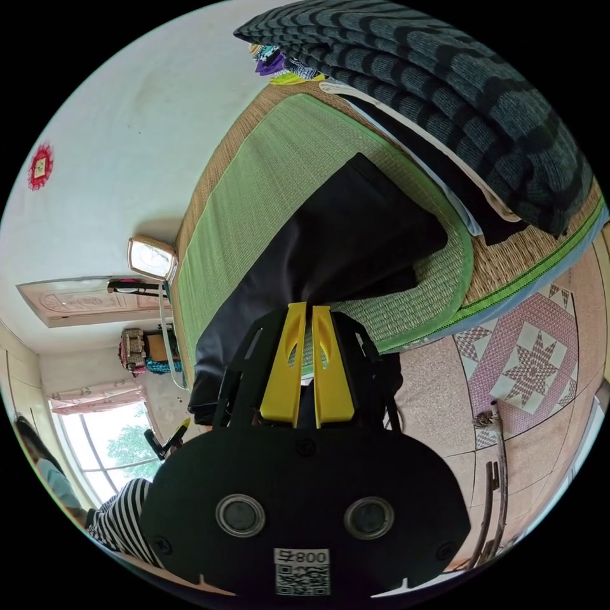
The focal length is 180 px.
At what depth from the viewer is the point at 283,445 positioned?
45 mm

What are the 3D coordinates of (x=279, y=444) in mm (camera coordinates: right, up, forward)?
(-8, -41, 45)

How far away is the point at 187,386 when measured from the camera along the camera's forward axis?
997 mm

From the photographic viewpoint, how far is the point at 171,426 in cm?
228.1

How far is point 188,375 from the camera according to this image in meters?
0.953

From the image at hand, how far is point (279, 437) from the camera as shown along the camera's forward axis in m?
0.047

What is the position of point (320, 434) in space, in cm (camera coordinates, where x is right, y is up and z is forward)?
(0.5, -3.9, 4.8)

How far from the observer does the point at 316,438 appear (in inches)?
1.86

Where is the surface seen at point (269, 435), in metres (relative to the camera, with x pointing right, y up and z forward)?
(-0.012, -0.040, 0.048)

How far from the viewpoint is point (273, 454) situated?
4.3 cm

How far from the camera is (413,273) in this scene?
7.39 inches

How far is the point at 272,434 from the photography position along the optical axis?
0.157ft
